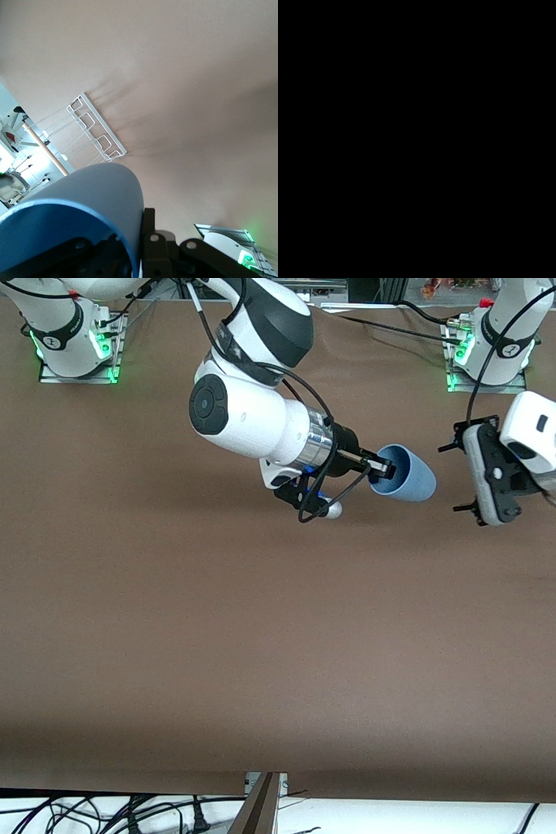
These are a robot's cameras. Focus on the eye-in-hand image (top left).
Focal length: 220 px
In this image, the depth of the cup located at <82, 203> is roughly 10.3 centimeters.
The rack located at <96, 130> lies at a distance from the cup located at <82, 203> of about 67.5 centimeters.
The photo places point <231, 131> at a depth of 43.1 centimeters.
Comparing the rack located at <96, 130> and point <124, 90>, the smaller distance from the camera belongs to point <124, 90>.
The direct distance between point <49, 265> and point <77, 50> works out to 57.9 centimeters.
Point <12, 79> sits 97.0 centimeters from the camera.
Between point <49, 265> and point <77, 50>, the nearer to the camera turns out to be point <49, 265>.
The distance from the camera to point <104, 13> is 46.3 centimeters.
